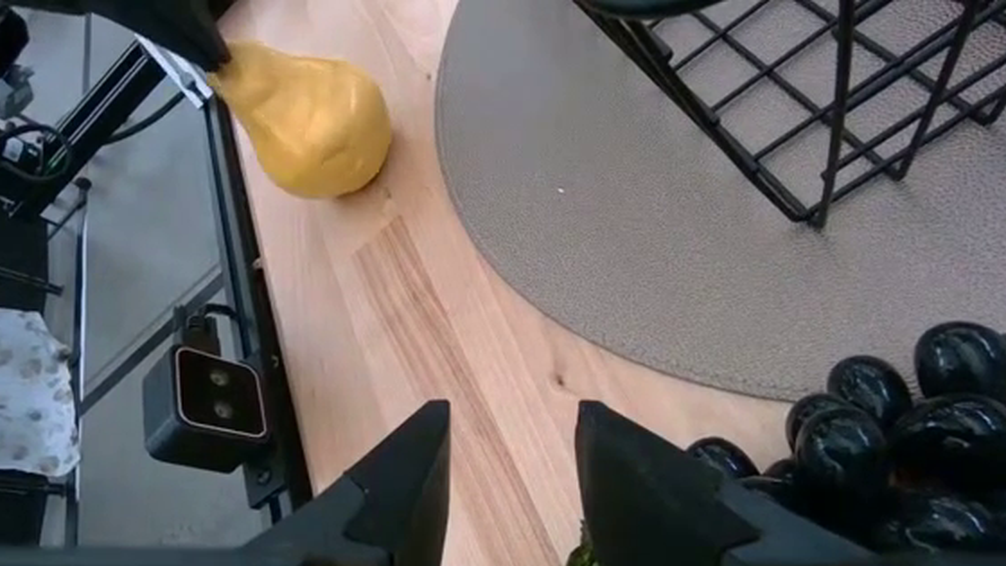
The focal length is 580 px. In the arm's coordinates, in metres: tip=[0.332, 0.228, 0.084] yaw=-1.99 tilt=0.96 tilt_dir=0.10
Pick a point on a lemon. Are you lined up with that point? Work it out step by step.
Lemon: at (308, 123)
Where the gripper would land, going straight down: (668, 483)
Error right in the image: about -0.126 m
Error up in the image: about 0.169 m
Image right, in the arm's axes = (cos(yaw), sin(yaw)) = (cos(-1.99), sin(-1.99)) = (-0.407, -0.913)
Image up, in the arm's axes = (-sin(yaw), cos(yaw)) = (0.913, -0.407)
Move = error right * image right + error up * image up = -0.126 * (-0.407, -0.913) + 0.169 * (0.913, -0.407) = (0.206, 0.046) m
Goal = tip + move = (0.332, 0.228) + (0.206, 0.046) = (0.538, 0.274) m
Distance to move = sqrt(0.206^2 + 0.046^2) = 0.211 m
Lined up (within 0.02 m)? 0.211 >= 0.02, so no
